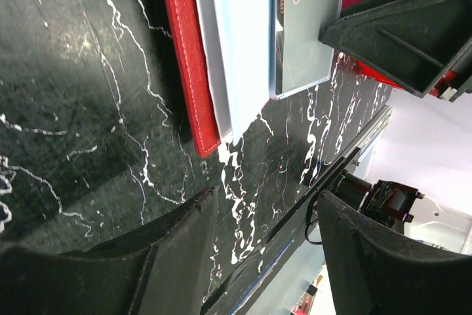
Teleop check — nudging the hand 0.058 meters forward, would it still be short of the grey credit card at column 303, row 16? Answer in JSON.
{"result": true}
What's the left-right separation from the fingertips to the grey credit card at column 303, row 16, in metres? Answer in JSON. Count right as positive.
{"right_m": 0.024}
